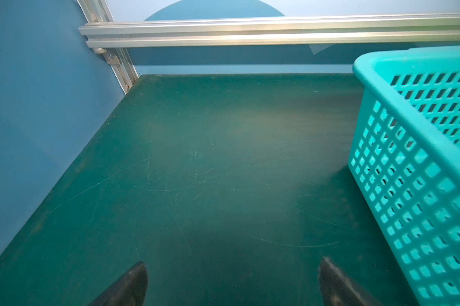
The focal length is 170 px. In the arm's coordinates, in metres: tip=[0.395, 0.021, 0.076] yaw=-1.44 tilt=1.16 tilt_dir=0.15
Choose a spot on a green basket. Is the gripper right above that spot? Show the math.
Green basket: at (414, 160)
Where the gripper would land: (232, 278)
Error right in the picture ≈ 0.122 m
Error up in the picture ≈ 0.050 m
Picture right, in the arm's axes = (cos(yaw), sin(yaw)) = (cos(-1.44), sin(-1.44)) = (0.130, -0.991)
Picture up, in the arm's axes = (-sin(yaw), cos(yaw)) = (0.991, 0.130)
Move = error right × picture right + error up × picture up = 0.122 × (0.130, -0.991) + 0.050 × (0.991, 0.130) = (0.065, -0.114) m
Target = tip + move = (0.395, 0.021) + (0.065, -0.114) = (0.460, -0.093) m
Length of the move = √(0.065² + (-0.114)²) = 0.131 m
Lined up (within 0.02 m)? 0.131 ≥ 0.02, so no
